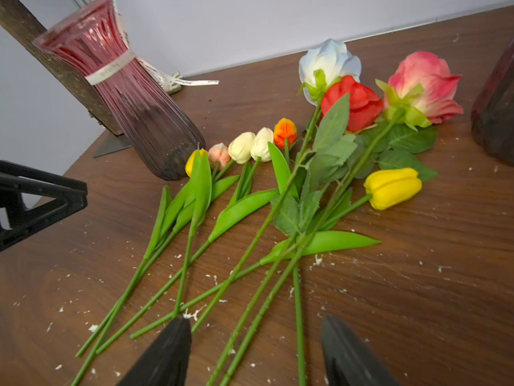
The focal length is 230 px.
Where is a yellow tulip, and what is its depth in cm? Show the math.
Location: (391, 186)
Edges: (371, 194), (417, 174)
Apparent span = √((417 - 371)² + (194 - 174)²) = 50 px
Actual span ≈ 4.4 cm
Distance from the camera = focal length × actual span / apparent span = 230 × 4.4 / 50 = 20.2 cm
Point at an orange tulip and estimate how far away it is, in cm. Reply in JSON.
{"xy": [284, 129], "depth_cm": 30.8}
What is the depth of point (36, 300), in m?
0.36
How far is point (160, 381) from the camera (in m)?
0.07
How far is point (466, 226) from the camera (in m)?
0.19
